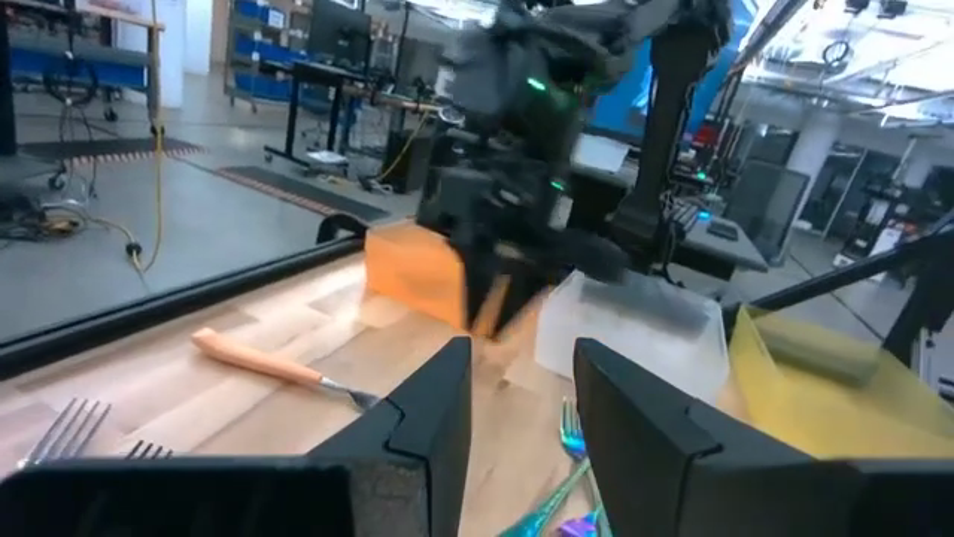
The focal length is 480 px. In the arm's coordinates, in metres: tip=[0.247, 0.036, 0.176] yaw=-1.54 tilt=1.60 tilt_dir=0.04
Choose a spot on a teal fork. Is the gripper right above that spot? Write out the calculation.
Teal fork: at (568, 431)
Spot straight below the gripper: below the image
Error right in the image ≈ 0.114 m
Error up in the image ≈ 0.246 m
Image right, in the arm's axes = (cos(yaw), sin(yaw)) = (cos(-1.54), sin(-1.54)) = (0.031, -1.000)
Image up, in the arm's axes = (-sin(yaw), cos(yaw)) = (1.000, 0.031)
Move = error right × image right + error up × image up = 0.114 × (0.031, -1.000) + 0.246 × (1.000, 0.031) = (0.250, -0.106) m
Target = tip + move = (0.247, 0.036) + (0.250, -0.106) = (0.497, -0.070) m
Distance to move = √(0.250² + (-0.106)²) = 0.272 m
Lined up (within 0.02 m)? 0.272 ≥ 0.02, so no
